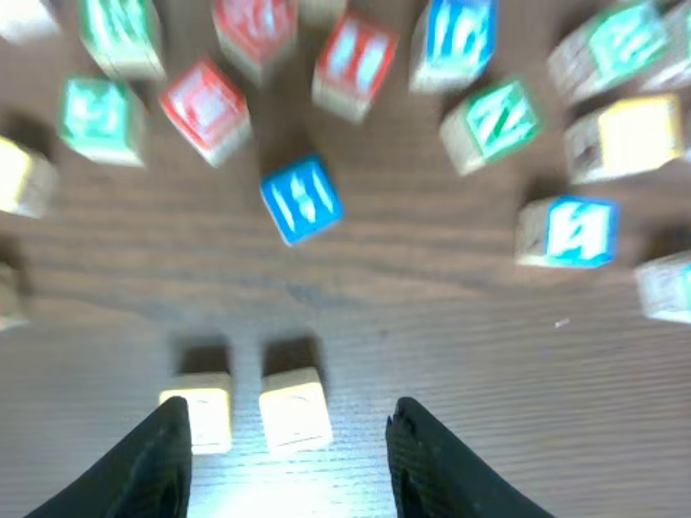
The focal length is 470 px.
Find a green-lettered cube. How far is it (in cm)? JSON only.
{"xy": [101, 105], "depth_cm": 21.7}
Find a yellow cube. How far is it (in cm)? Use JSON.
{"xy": [292, 403], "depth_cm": 21.9}
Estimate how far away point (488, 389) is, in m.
0.253
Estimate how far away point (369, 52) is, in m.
0.221
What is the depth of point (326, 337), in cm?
25.0
